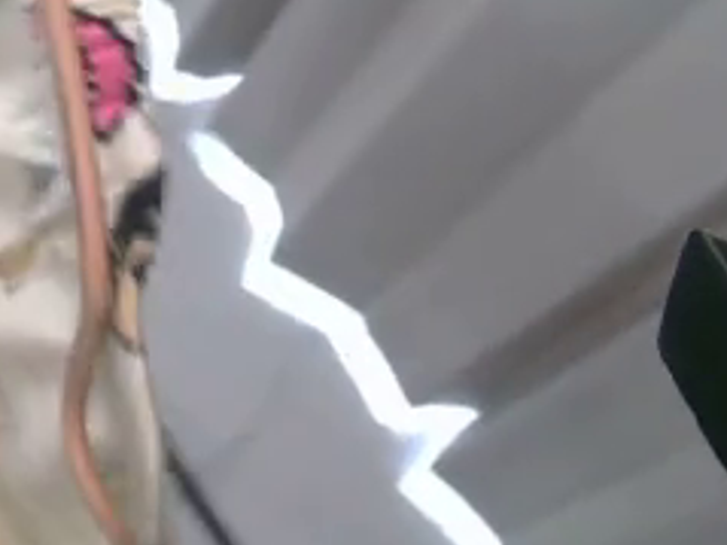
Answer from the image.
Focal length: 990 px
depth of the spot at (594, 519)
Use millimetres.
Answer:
1187
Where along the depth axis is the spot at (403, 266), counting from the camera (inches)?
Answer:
50.8
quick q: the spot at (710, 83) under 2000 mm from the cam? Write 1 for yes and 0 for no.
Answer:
1
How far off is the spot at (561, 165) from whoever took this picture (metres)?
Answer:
1.113
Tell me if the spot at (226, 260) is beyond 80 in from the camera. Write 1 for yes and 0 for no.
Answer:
0
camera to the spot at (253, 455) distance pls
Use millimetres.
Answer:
1248
